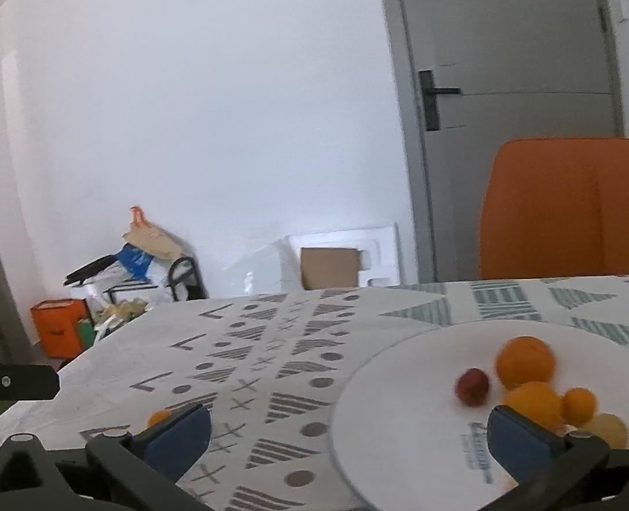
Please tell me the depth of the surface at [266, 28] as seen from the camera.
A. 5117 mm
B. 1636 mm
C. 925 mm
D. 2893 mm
B
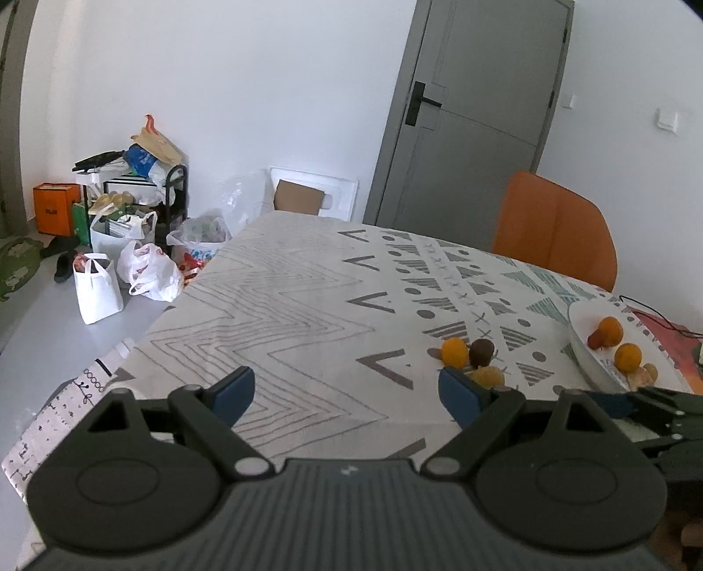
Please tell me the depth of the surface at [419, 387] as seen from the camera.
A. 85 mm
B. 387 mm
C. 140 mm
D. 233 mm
D
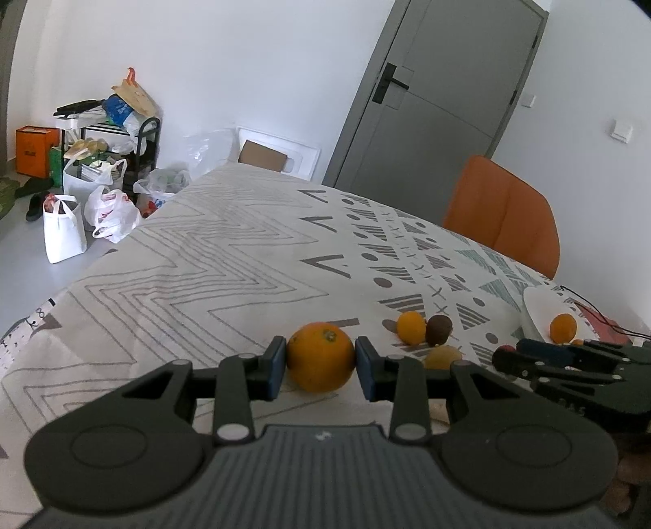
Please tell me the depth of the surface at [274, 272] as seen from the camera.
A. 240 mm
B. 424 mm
A
